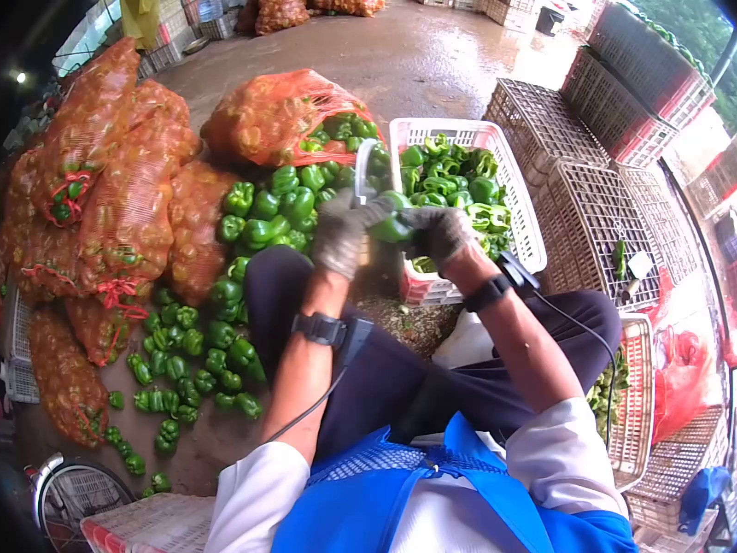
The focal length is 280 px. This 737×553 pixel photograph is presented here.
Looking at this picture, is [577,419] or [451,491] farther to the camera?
[577,419]

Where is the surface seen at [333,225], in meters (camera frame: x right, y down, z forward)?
(-0.040, -0.059, 0.324)

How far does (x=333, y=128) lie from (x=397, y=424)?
88.1cm

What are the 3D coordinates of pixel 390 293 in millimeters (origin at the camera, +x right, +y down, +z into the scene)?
(67, 54, 872)

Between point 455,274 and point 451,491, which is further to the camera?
point 455,274

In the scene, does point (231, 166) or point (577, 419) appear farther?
point (231, 166)

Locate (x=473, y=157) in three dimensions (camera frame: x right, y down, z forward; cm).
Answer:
(32.0, -37.3, 78.6)

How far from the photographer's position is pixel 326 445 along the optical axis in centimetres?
37.2

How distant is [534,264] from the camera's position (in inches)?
24.28

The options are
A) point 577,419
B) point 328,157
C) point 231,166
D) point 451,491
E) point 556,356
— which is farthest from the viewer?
point 231,166

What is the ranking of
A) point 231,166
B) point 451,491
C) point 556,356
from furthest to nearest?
point 231,166 → point 556,356 → point 451,491

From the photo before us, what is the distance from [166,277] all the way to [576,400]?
3.449 ft

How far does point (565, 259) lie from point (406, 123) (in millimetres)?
641

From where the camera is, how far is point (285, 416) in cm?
31.0

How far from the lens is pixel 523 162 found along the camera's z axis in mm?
866

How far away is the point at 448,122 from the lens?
747 mm

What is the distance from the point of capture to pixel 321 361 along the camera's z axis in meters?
0.341

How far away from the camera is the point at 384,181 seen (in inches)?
34.53

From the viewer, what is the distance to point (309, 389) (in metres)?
0.324

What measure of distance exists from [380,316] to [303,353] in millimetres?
523

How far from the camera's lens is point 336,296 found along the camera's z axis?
1.124ft

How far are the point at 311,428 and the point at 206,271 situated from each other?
2.127ft

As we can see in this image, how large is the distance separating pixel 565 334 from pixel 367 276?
0.615 m
